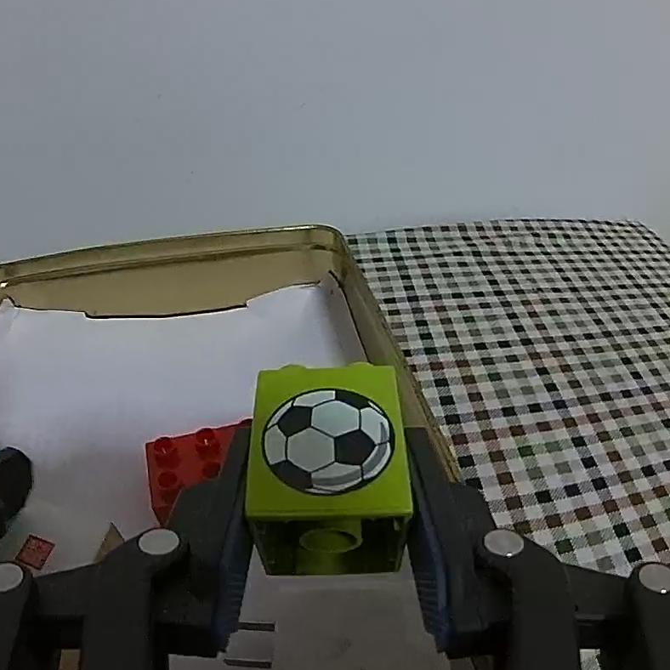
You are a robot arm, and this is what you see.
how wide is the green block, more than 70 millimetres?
no
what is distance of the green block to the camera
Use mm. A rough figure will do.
about 93 millimetres
